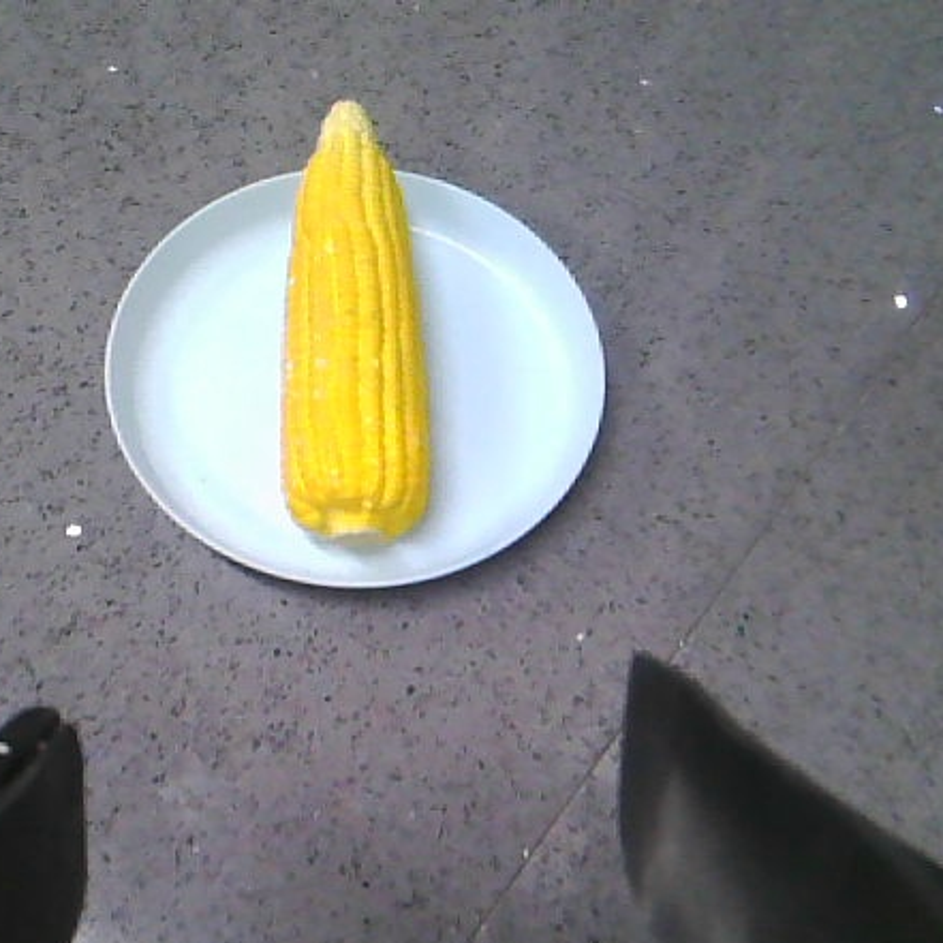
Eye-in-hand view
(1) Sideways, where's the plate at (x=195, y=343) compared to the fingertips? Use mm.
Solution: 61 mm left
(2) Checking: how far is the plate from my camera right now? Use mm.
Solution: approximately 411 mm
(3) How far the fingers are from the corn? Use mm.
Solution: approximately 241 mm
